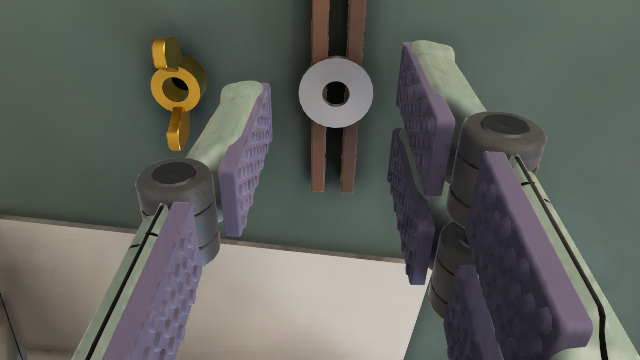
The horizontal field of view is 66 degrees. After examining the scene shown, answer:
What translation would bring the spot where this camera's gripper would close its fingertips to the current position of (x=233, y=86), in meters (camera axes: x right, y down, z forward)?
(-0.027, -0.016, 0.005)

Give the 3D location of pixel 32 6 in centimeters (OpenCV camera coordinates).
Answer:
(-9.1, -5.5, 15.6)

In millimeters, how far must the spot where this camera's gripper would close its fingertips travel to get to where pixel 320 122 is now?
35

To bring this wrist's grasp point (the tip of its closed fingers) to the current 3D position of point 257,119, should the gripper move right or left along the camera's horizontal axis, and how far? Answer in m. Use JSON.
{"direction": "left", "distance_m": 0.019}

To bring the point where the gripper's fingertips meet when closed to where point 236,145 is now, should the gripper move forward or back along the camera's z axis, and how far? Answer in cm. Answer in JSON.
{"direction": "back", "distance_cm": 2.0}

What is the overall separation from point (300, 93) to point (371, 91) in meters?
0.023

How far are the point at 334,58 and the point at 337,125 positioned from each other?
0.023m

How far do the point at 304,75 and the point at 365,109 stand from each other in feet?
0.075

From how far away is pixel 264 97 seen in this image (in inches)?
5.27

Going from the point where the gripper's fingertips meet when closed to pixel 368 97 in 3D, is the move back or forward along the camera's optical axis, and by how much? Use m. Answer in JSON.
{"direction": "forward", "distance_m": 0.028}

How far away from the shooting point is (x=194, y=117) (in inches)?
6.90

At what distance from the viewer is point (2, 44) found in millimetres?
163

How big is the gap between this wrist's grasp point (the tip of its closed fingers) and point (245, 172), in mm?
30

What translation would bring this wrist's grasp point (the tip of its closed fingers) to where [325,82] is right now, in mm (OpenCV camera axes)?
(-1, -21, 26)

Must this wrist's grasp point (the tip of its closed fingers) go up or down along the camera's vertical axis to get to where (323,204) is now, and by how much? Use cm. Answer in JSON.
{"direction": "down", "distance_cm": 2.0}

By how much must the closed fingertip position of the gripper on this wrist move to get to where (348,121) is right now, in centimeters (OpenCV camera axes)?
(0.6, -1.0, 3.3)

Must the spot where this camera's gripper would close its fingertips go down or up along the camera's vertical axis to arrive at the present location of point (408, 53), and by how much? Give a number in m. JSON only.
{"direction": "up", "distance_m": 0.023}

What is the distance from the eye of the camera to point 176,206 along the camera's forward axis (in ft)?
0.296

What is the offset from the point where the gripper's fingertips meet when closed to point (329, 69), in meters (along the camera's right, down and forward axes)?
(0.000, -0.025, 0.023)

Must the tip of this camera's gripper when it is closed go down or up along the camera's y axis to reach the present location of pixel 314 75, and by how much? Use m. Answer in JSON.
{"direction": "up", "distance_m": 0.023}
